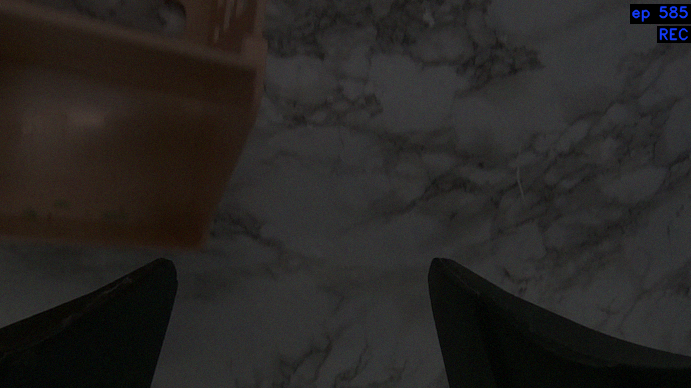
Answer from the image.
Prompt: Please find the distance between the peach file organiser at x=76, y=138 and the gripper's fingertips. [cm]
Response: ~10.9 centimeters

